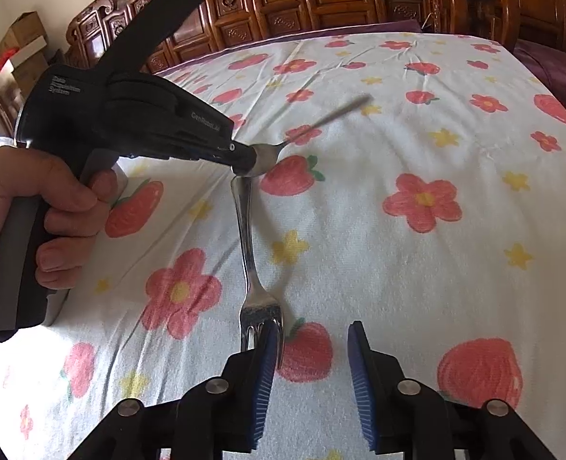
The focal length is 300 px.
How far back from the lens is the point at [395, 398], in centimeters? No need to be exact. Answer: 7
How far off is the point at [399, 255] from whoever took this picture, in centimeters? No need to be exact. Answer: 17
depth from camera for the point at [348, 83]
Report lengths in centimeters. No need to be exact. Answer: 33
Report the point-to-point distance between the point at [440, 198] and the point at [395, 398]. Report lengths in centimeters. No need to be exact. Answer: 16
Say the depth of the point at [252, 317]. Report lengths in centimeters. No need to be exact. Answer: 17
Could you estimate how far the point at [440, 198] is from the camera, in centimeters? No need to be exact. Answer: 18
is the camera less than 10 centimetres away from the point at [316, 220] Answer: No.
